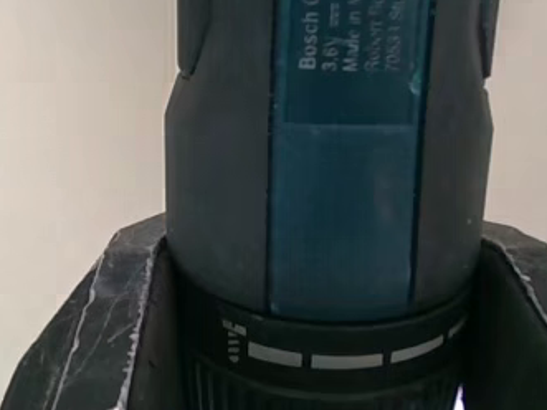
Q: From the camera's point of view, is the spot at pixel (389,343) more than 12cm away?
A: No.
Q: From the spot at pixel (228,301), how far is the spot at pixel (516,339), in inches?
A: 1.2in.
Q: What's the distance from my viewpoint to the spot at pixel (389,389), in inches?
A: 3.0in.
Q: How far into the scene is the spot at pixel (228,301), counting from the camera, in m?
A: 0.073m.
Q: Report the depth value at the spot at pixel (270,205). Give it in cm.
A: 6.7cm.
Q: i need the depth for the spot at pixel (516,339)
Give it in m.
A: 0.072m.
